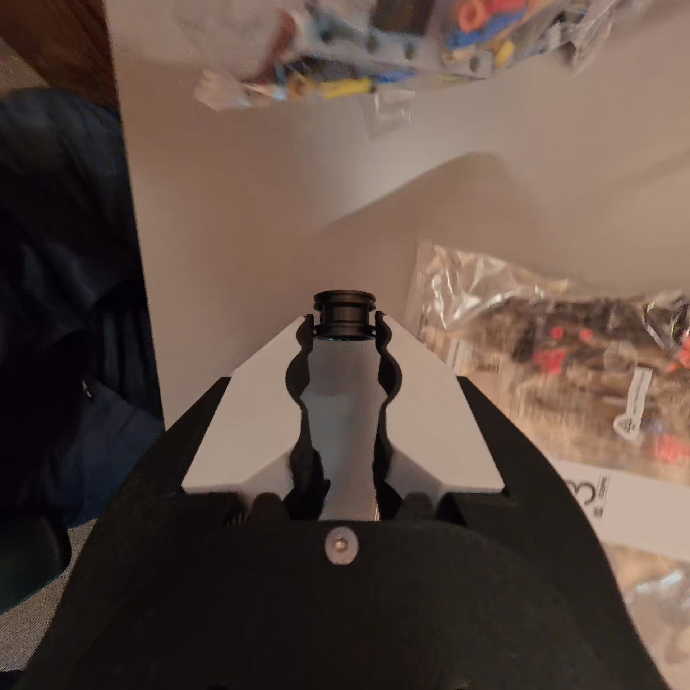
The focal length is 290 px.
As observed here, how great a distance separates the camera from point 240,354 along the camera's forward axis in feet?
0.615

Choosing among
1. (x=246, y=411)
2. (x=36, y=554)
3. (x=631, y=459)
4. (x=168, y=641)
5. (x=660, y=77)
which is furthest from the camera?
(x=36, y=554)

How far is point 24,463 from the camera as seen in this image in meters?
0.248

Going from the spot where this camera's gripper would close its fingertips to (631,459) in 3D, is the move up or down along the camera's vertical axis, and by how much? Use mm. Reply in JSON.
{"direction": "down", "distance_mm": 79}

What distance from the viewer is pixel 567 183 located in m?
0.191

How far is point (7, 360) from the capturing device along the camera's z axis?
0.199m

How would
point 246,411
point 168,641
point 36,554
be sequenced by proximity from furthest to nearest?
point 36,554, point 246,411, point 168,641

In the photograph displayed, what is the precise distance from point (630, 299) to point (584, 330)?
0.048 meters

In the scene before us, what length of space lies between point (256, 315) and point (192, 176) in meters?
0.103

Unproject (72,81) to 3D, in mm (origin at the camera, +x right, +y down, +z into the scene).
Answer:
(-459, -445, 488)

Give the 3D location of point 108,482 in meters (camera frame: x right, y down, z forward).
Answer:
(-0.236, 0.137, 0.289)

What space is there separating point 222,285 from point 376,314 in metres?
0.109

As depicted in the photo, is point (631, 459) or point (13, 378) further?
point (13, 378)

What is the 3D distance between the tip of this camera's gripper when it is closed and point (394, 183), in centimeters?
10.6

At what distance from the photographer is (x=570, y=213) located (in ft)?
0.625

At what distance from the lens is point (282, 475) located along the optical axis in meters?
0.068

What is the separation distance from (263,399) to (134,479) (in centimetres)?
3.3

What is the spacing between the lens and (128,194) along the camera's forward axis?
0.328 metres

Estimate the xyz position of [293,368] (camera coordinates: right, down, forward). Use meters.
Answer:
(-0.018, 0.008, 0.098)

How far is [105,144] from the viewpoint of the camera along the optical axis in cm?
31.5

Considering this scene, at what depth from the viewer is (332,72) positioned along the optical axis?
0.360 feet

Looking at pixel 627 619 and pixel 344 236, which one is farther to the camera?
pixel 344 236

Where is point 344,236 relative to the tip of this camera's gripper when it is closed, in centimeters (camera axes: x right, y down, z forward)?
(-0.1, -5.7, 3.8)

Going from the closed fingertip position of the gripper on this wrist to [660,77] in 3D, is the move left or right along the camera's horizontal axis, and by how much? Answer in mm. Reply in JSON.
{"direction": "right", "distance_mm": 211}

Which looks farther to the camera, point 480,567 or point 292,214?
point 292,214

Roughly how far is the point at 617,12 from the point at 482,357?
0.795ft

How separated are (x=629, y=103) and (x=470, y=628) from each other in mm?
306
